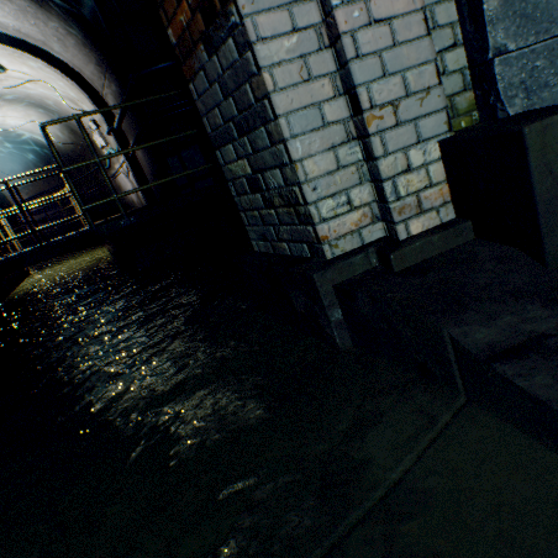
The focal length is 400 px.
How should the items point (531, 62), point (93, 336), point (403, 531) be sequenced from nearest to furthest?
point (403, 531) → point (531, 62) → point (93, 336)

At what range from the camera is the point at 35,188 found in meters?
16.3

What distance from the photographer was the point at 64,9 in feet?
18.9

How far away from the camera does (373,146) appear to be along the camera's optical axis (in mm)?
1522

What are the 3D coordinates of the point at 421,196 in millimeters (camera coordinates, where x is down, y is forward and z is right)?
(-349, 1602, 607)

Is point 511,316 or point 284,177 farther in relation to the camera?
point 284,177

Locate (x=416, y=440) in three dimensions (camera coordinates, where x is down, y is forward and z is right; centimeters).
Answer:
(49, 118, 42)

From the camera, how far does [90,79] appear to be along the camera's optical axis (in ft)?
25.7

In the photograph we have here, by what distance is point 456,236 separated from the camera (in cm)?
155

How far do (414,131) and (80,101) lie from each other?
1050 cm

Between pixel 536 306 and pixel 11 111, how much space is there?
15.1 m

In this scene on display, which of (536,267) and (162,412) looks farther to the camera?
(162,412)

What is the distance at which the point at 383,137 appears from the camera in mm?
1517

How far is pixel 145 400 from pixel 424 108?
7.28 feet

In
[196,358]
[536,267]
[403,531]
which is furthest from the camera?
[196,358]

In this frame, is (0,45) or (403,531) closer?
(403,531)

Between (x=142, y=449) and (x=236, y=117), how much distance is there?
1.67 metres

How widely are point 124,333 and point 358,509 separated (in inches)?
132

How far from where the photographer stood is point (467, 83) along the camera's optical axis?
1614mm

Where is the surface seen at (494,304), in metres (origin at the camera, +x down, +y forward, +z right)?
(0.08, 1.17, 0.67)

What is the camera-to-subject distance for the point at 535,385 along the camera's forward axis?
0.92 m

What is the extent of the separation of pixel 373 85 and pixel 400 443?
1.28 m

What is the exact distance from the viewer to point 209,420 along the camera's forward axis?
1806 millimetres
